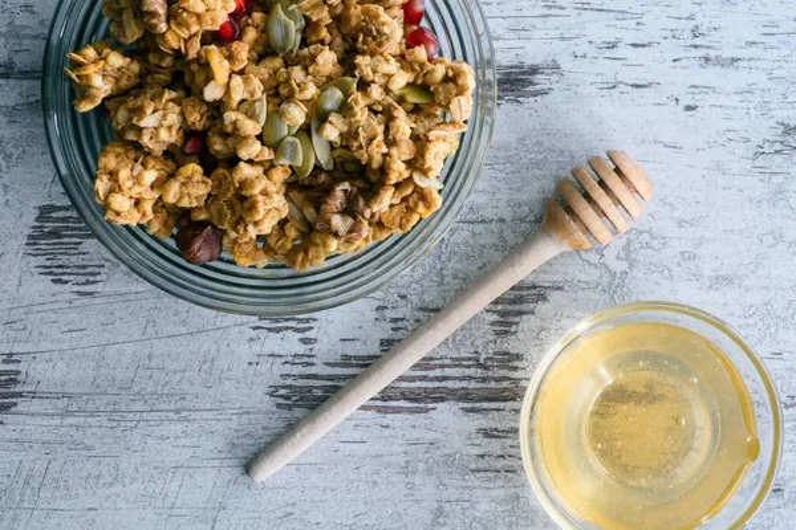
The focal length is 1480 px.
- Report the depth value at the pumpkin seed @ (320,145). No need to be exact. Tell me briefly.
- It's 422 millimetres away.
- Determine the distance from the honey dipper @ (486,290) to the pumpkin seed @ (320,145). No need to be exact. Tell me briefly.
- roughly 88 millimetres
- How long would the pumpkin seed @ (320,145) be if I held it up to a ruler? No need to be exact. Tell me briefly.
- 16 millimetres, roughly.
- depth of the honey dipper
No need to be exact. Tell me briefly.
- Its depth is about 480 millimetres.
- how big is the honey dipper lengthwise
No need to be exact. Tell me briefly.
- Looks like 161 millimetres.
